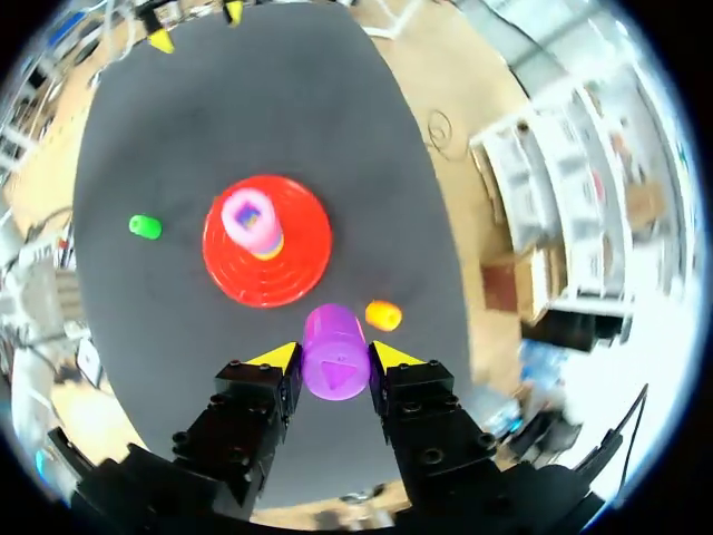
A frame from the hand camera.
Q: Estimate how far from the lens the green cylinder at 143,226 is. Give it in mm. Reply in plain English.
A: The camera sees the green cylinder at 143,226 at a depth of 220 mm.
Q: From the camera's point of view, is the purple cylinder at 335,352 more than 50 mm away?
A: yep
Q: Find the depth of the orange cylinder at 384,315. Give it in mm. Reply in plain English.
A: The range from the camera to the orange cylinder at 384,315 is 294 mm.
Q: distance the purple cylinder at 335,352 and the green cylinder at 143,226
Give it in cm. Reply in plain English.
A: distance from the purple cylinder at 335,352 to the green cylinder at 143,226 is roughly 29.5 cm
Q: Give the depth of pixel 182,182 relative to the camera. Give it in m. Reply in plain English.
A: From the viewpoint of this photo, pixel 182,182 is 0.277 m away.
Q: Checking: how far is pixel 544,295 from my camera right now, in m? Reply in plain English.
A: In this image, the depth of pixel 544,295 is roughly 0.979 m.
